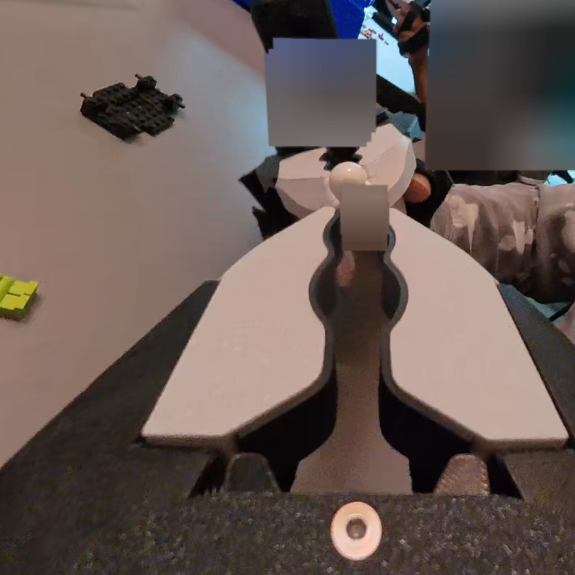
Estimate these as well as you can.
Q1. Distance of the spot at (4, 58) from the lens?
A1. ~30.9 cm

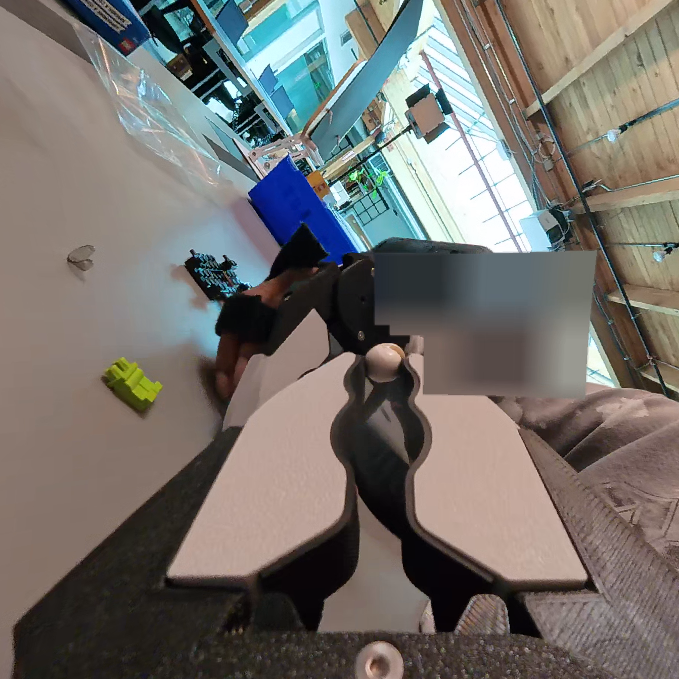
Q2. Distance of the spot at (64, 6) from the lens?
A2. ~47.2 cm

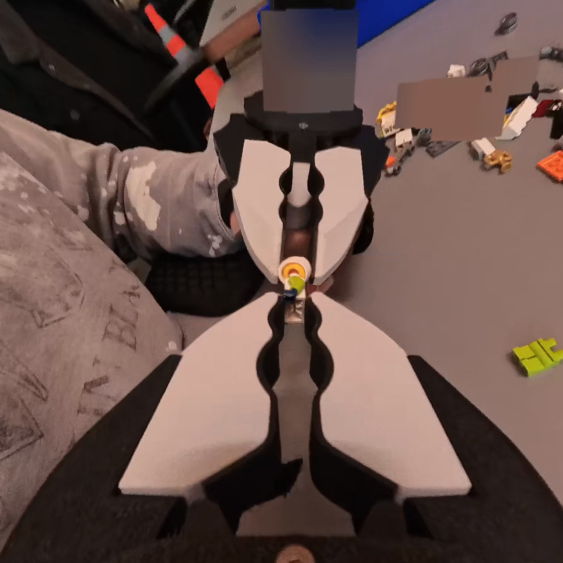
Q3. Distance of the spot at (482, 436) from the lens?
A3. ~6.8 cm

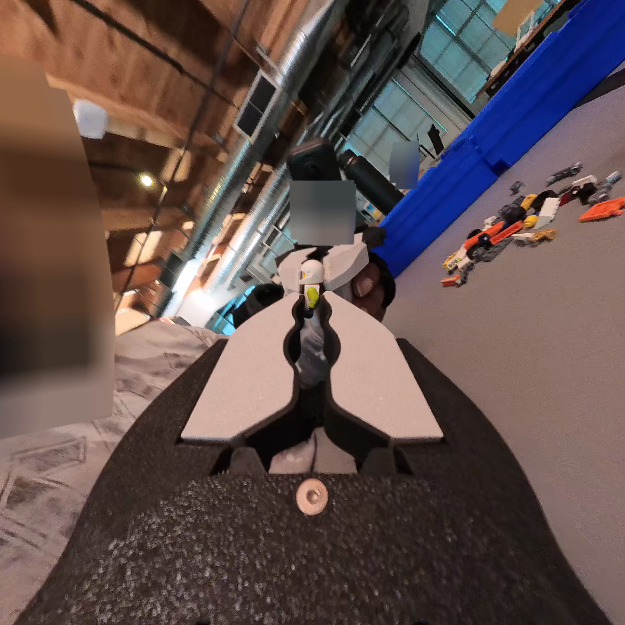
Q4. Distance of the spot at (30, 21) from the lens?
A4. ~180.9 cm

